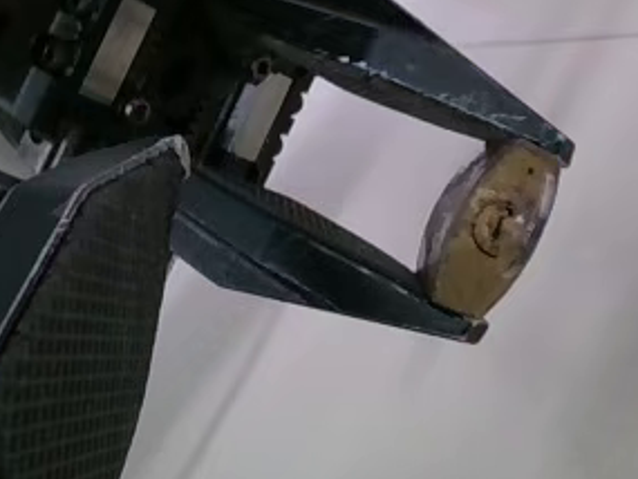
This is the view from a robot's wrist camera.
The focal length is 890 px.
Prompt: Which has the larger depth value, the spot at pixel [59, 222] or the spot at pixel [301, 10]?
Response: the spot at pixel [301, 10]

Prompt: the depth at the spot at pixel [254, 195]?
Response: 14.1 cm

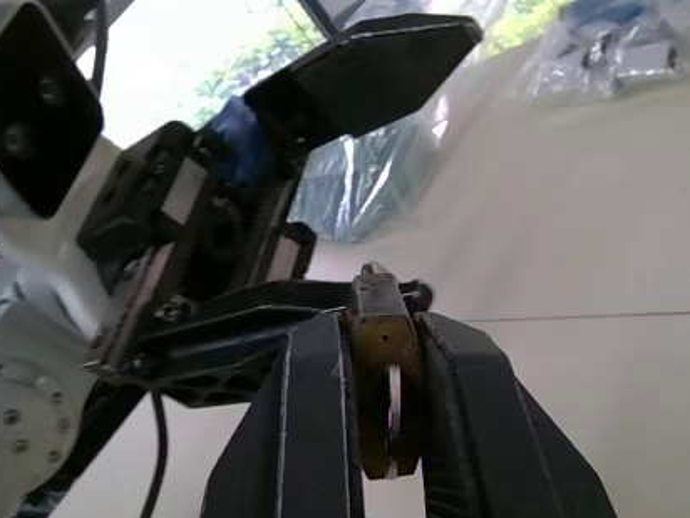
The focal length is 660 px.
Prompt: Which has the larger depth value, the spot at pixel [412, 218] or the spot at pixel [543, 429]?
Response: the spot at pixel [412, 218]

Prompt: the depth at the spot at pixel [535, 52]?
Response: 57.7 cm

